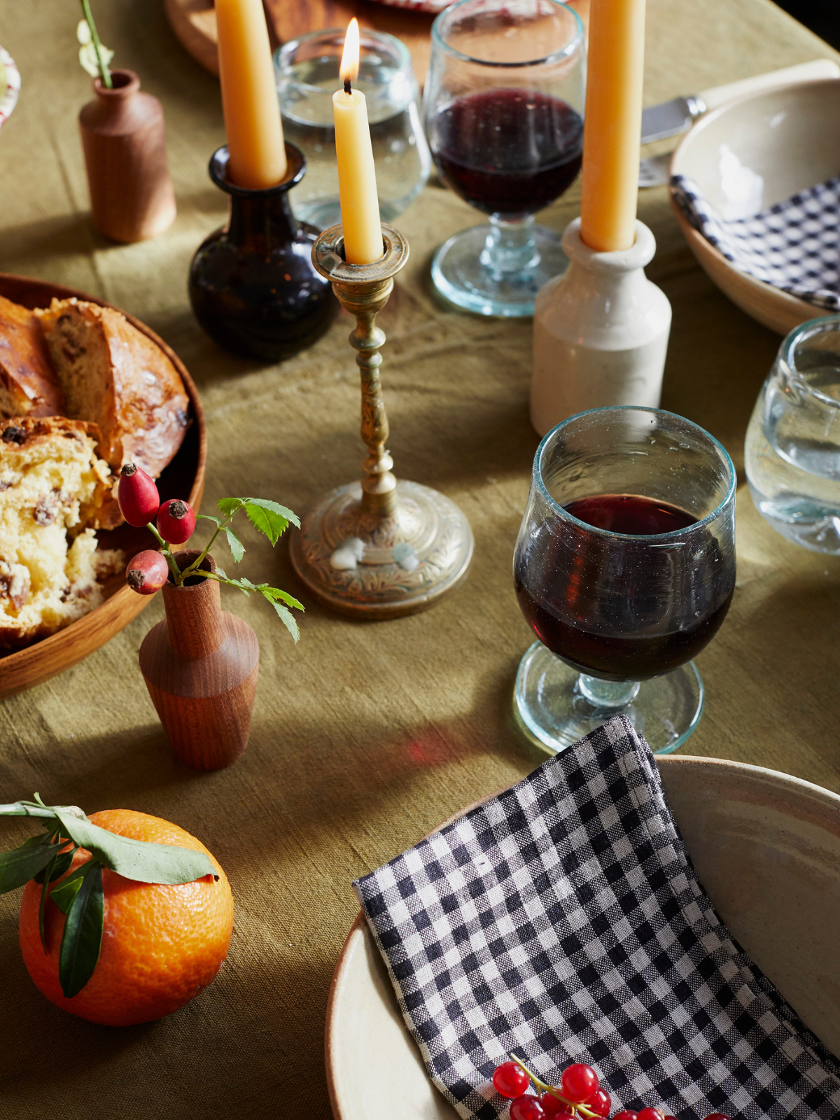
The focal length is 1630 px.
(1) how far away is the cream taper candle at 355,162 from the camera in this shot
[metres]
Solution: About 0.546 m from the camera.
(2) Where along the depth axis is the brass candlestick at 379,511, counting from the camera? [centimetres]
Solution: That's 65.2 cm.
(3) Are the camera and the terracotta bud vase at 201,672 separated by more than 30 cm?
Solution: Yep.
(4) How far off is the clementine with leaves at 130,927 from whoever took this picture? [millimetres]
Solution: It's 490 mm away.
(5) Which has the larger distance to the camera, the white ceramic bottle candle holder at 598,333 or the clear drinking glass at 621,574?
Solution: Probably the white ceramic bottle candle holder.
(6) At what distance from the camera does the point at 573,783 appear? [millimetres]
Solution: Looks like 521 mm.
